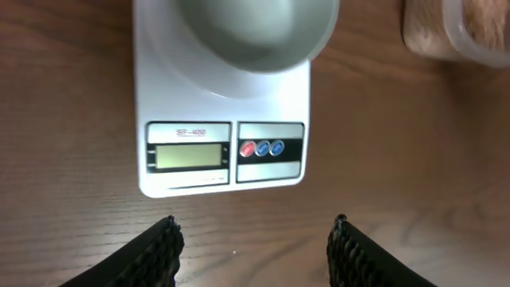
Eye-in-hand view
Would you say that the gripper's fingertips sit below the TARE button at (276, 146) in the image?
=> Yes.
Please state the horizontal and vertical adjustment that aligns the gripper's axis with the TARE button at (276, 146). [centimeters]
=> Right by 1.9cm and down by 3.6cm.
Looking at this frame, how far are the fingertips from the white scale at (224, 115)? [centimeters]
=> About 13.6cm.
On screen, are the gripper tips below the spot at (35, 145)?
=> Yes.
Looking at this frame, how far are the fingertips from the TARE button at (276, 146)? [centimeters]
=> About 15.0cm.
